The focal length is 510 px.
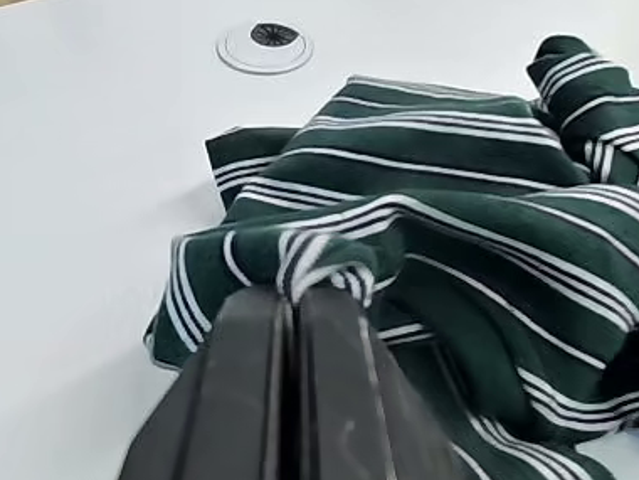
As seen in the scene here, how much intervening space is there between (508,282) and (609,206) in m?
0.032

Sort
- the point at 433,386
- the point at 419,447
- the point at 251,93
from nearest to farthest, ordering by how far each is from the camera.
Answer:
the point at 419,447 → the point at 433,386 → the point at 251,93

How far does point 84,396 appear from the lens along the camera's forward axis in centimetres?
17.5

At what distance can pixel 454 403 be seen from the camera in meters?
0.143

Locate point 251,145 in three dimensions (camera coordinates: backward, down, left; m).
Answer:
(-0.185, -0.035, 0.025)

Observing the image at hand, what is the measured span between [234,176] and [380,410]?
0.131 meters

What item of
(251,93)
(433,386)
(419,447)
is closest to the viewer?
(419,447)

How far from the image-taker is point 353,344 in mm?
73

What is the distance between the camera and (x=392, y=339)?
0.141 metres

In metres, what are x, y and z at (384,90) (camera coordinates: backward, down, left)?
(-0.172, -0.050, -0.021)

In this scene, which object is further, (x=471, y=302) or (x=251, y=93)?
(x=251, y=93)

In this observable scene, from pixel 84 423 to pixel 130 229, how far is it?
0.276 ft

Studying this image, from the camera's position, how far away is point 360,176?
0.145 meters

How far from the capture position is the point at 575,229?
141mm

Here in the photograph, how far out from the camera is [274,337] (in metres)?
0.075

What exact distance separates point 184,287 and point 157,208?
5.10 inches

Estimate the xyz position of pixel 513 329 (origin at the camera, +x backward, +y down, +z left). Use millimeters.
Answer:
(-146, 25, -53)

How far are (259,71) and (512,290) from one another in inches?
8.22

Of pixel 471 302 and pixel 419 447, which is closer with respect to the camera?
pixel 419 447

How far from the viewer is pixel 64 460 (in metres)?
0.162

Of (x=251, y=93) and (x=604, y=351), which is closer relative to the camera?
(x=604, y=351)

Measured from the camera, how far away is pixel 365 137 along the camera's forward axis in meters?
0.150
